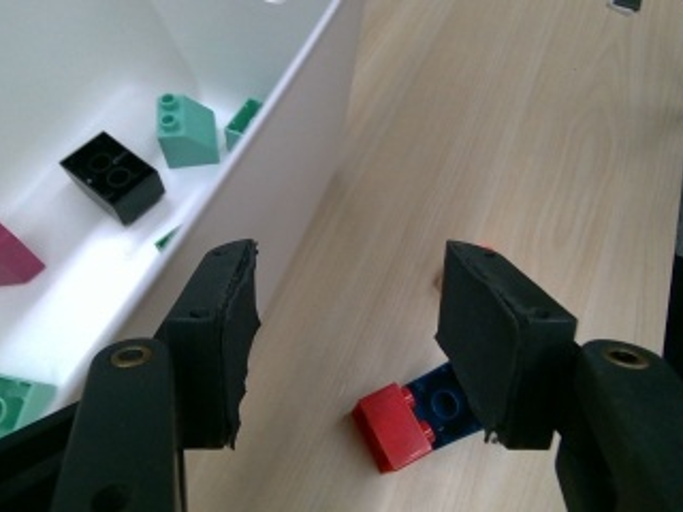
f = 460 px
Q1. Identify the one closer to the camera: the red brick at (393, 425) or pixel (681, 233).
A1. red brick at (393, 425)

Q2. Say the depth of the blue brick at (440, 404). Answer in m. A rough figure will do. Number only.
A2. 0.22

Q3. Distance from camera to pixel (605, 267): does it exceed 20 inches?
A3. no

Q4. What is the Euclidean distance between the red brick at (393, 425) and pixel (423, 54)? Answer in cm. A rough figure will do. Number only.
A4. 28

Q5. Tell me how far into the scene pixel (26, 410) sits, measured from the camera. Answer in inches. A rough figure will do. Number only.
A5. 7

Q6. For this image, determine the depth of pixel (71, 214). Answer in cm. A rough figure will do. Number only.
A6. 26

